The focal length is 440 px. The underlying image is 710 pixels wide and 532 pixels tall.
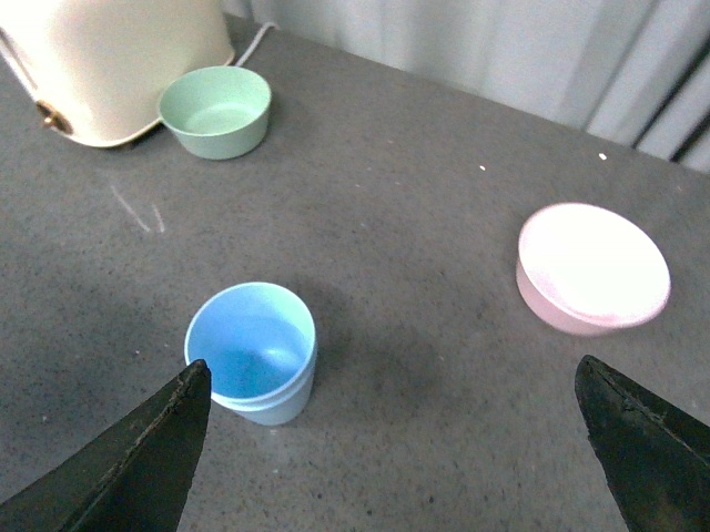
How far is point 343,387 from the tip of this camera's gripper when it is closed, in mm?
255

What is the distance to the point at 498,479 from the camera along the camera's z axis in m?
0.310

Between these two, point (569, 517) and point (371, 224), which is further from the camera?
point (371, 224)

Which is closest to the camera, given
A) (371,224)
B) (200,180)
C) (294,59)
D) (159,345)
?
(159,345)

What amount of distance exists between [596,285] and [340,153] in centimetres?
29.3

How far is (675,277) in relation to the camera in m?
0.408

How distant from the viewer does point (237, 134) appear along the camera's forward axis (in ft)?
1.504

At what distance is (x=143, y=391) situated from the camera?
0.341 metres

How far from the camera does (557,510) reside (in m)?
0.300

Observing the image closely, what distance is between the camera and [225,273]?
404mm

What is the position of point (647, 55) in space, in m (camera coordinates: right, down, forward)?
(0.286, -0.211, 0.429)

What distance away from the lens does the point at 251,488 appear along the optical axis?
305mm

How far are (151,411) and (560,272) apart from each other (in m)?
0.401

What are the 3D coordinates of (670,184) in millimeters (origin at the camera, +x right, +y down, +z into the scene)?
(344, -94, 477)

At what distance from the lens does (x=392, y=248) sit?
422mm

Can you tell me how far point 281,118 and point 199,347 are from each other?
0.344 m

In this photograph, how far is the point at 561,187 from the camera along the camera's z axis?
471 mm

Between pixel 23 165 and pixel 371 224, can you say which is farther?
pixel 23 165

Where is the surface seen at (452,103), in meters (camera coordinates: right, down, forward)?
(0.121, -0.209, 0.550)

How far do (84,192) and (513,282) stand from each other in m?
0.439

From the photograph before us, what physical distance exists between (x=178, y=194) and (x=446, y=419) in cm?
34.1

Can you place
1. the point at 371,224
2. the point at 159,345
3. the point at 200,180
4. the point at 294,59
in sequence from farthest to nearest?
the point at 294,59 > the point at 200,180 > the point at 371,224 > the point at 159,345

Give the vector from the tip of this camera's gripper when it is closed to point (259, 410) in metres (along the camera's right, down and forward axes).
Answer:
(-0.065, 0.061, 0.163)

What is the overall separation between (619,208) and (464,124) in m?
0.195

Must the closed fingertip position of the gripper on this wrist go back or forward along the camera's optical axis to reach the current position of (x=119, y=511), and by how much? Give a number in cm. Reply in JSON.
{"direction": "back", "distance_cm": 3.4}

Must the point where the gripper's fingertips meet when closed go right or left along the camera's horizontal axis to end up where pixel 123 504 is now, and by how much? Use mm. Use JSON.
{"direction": "left", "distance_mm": 44}

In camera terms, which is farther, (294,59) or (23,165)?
(294,59)
